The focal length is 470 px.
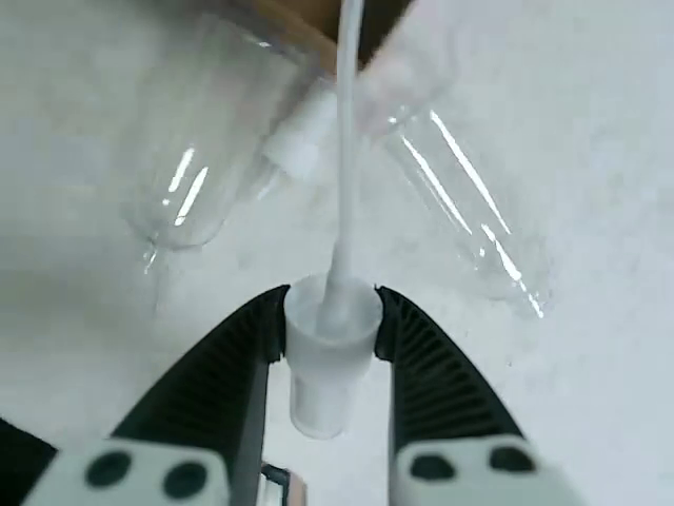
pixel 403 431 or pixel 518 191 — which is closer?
pixel 403 431

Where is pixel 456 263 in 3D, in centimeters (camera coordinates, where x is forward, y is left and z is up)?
(23.7, -5.5, -0.5)

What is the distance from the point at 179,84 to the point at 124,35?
29mm

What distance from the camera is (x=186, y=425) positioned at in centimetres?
8.5

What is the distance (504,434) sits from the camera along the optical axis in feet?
0.274

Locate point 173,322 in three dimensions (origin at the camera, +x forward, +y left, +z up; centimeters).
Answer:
(23.8, 8.6, -3.4)

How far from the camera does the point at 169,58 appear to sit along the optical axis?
20.8 cm

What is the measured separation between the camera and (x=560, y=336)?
249 millimetres

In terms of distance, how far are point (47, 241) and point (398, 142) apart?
6.74 inches

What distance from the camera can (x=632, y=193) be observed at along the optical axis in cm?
23.3

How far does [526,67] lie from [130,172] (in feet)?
0.617

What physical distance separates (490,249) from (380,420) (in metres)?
0.108

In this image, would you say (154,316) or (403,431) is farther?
(154,316)

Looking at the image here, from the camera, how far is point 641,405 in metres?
0.261

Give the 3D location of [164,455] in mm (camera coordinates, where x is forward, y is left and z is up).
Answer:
(75, 28, -32)

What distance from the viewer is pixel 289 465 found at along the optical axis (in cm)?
26.2

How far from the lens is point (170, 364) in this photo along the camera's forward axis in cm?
24.3

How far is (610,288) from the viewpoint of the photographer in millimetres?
244

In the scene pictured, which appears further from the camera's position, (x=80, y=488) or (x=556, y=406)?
(x=556, y=406)

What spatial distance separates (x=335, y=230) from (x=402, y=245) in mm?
34

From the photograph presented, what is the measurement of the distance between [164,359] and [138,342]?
0.016 m
